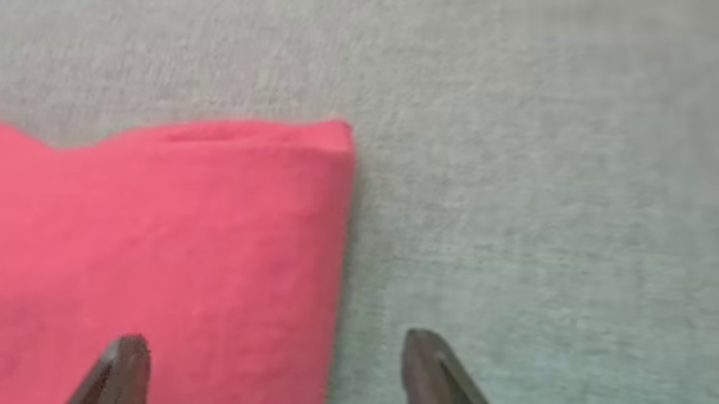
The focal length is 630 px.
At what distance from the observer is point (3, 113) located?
199mm

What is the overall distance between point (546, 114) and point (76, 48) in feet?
0.498

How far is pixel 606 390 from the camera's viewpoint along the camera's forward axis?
0.430 feet

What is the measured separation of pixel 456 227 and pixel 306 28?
86mm

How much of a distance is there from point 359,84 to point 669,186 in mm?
82

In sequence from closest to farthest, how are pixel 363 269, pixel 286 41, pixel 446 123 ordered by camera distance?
1. pixel 363 269
2. pixel 446 123
3. pixel 286 41

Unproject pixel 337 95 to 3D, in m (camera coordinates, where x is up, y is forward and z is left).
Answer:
(0.029, 0.184, 0.007)

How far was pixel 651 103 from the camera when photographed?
17.2 cm

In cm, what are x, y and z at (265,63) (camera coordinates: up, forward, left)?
(4.1, 19.6, 2.9)

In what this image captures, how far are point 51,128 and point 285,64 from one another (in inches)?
2.96

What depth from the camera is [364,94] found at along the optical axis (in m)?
0.184

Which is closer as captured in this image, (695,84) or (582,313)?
(582,313)

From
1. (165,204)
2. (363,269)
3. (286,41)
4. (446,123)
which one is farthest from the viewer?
(286,41)

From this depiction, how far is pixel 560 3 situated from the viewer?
19.8cm

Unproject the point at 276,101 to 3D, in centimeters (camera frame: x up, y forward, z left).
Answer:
(2.8, 18.6, 2.4)

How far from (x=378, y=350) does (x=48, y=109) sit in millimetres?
135

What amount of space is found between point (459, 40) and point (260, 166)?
84 millimetres

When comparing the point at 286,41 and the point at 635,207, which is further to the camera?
the point at 286,41

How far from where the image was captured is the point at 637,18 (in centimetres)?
19.1

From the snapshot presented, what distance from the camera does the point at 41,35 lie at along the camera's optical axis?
0.221 meters

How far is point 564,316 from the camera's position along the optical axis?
0.141 metres

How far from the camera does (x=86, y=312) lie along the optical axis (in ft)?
0.387
